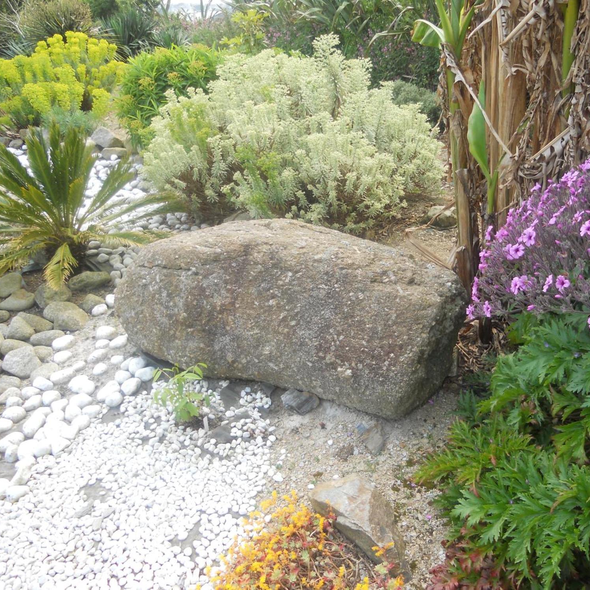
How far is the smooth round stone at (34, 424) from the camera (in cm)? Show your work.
Opposite edges: (43, 413), (24, 435)
True span ~ 16.0 cm
Span in the image = sqrt((43 - 24)**2 + (435 - 413)**2) = 29 px
Focal length ~ 560 px
Distance from the camera = focal length * true span / span in the image = 560 * 16.0 / 29 = 309.0 cm
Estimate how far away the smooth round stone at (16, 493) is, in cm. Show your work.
Opposite edges: (5, 492), (28, 492)
True span ~ 11.6 cm
Span in the image = 28 - 5 = 23 px
Distance from the camera = focal length * true span / span in the image = 560 * 11.6 / 23 = 282.4 cm
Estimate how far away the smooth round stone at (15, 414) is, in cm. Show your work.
Opposite edges: (2, 413), (26, 413)
True span ~ 14.1 cm
Span in the image = 26 - 2 = 24 px
Distance from the camera = focal length * true span / span in the image = 560 * 14.1 / 24 = 329.0 cm
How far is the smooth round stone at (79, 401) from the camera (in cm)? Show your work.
Opposite edges: (69, 401), (92, 401)
True span ~ 13.7 cm
Span in the image = 92 - 69 = 23 px
Distance from the camera = focal length * true span / span in the image = 560 * 13.7 / 23 = 333.6 cm
